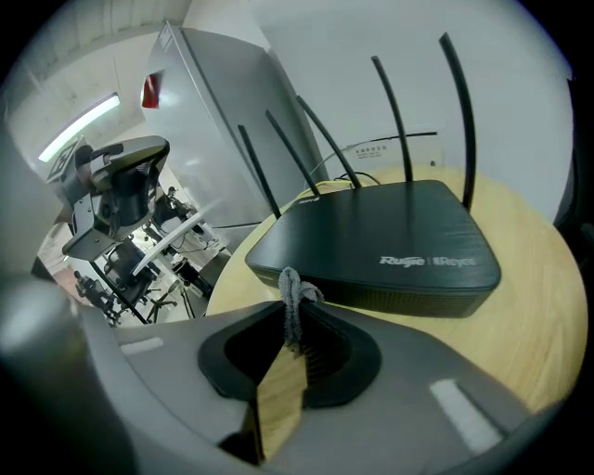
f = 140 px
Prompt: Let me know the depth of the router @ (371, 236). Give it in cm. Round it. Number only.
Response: 11

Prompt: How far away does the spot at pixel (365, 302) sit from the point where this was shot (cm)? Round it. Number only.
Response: 9

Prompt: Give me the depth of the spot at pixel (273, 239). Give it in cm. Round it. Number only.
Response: 17

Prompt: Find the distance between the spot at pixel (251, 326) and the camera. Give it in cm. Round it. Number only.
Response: 6

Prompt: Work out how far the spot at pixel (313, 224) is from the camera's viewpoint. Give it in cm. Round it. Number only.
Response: 16

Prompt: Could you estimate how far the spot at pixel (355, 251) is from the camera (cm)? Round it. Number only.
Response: 10

